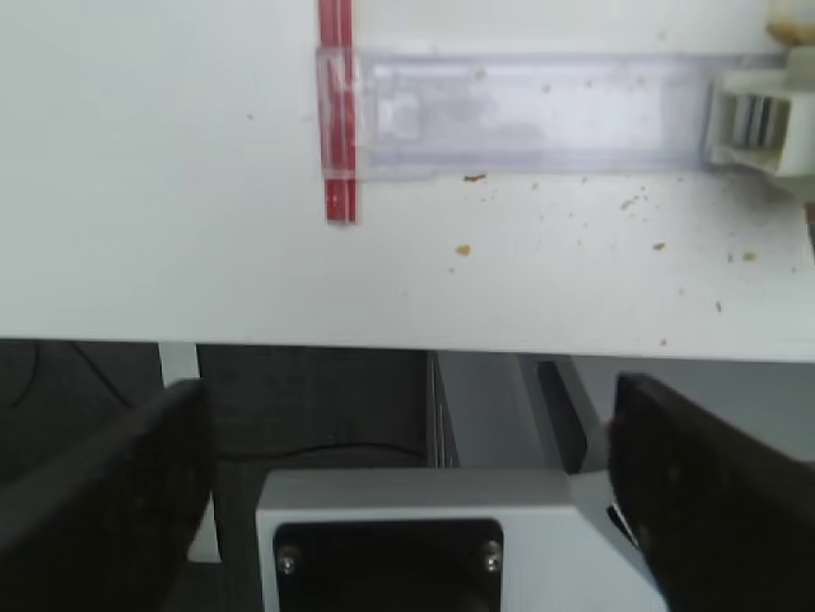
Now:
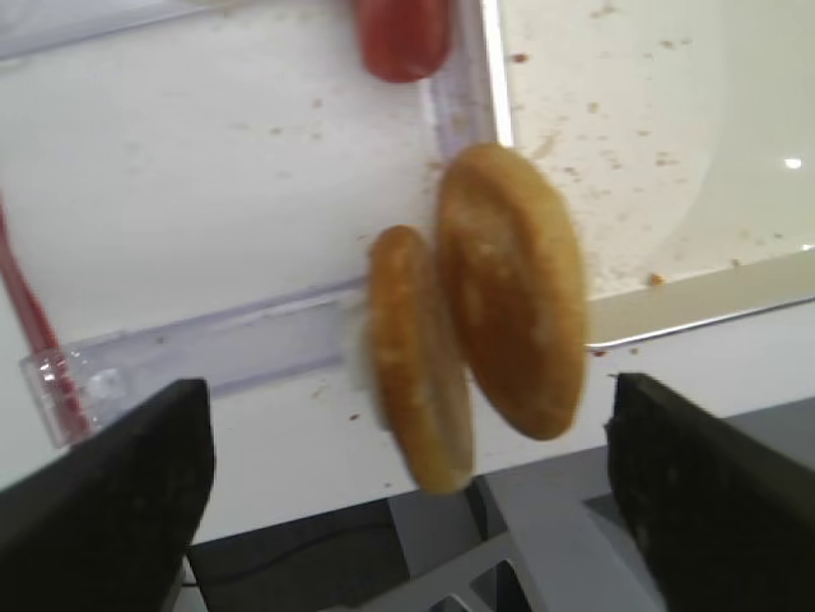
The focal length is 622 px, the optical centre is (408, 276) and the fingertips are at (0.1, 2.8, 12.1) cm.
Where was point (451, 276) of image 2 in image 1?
out of view
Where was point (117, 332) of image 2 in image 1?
[428, 46]
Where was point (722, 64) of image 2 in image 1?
out of view
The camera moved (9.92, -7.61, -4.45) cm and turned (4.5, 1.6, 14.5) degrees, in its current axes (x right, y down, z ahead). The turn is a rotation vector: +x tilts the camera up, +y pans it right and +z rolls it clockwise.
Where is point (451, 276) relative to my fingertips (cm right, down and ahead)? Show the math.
Same point in image 1: out of view, so can't triangulate
Depth ≈ 21.1 cm
Right of the camera = (x - centre x) · depth / focal length = (451 - 408) · 21.1 / 622 = 1.5 cm
Down from the camera = (y - centre y) · depth / focal length = (276 - 276) · 21.1 / 622 = 0.0 cm
Offset = (right, down, depth) - fingertips = (1.5, 0.0, 21.1) - (0.1, 2.8, 12.1) = (1.4, -2.8, 9.0) cm
Between the fingers? no
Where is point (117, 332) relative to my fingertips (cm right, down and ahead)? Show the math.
Same point in image 1: (428, 46)
Lens distortion: small
Corrected for the turn = (428, 46) rotated by (-4.5, -1.6, -14.5) degrees = (360, 104)
Shift in x = 360 - 117 = 243 px
Pixels from centre = 360 - 408 = -48 px
Depth = (focal length · move right - pixels from centre · move ahead) / shift = (622 · 9.92 - (-48) · (-4.45)) / 243 = (6170.24 - 213.6) / 243 = 5956.64 / 243 = 24.5 cm
Right of the camera ≈ -11.3 cm
Down from the camera ≈ 2.2 cm
Offset = (right, down, depth) - fingertips = (-11.3, 2.2, 24.5) - (0.1, 2.8, 12.1) = (-11.4, -0.6, 12.4) cm
Between the fingers? no
